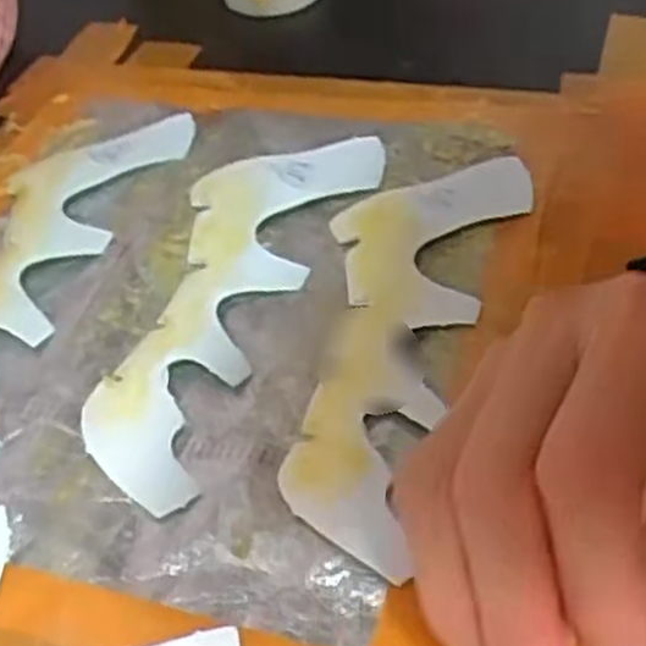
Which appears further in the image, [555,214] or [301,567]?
[555,214]

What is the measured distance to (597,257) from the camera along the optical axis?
0.43 m

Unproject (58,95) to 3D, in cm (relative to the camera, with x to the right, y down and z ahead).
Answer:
(-14.8, -12.7, 53.3)

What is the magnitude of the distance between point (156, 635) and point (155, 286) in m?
0.16

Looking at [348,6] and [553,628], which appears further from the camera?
[348,6]

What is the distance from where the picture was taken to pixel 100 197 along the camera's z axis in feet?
1.53

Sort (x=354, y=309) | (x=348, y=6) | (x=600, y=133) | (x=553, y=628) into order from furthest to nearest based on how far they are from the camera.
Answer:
(x=348, y=6)
(x=600, y=133)
(x=354, y=309)
(x=553, y=628)

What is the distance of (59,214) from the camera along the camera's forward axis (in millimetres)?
449

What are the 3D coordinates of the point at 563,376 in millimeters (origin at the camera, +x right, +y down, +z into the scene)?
(52, 12, 206)

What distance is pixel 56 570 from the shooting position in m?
0.33

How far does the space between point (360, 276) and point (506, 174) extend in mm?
91

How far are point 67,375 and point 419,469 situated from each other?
0.22 meters

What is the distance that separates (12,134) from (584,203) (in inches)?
12.01

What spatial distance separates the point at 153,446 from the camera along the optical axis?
36.0 centimetres

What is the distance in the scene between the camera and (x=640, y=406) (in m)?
0.20

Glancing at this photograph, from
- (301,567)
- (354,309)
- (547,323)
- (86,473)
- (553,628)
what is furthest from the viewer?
(354,309)

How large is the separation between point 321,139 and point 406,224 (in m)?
0.07

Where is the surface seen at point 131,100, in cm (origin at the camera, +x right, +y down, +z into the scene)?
(-10.3, -11.9, 51.0)

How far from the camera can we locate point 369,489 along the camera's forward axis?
0.34 metres

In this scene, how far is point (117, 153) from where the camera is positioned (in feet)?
1.56

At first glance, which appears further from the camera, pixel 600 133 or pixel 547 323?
pixel 600 133

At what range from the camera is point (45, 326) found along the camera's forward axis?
1.348ft

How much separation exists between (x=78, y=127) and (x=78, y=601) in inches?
10.89
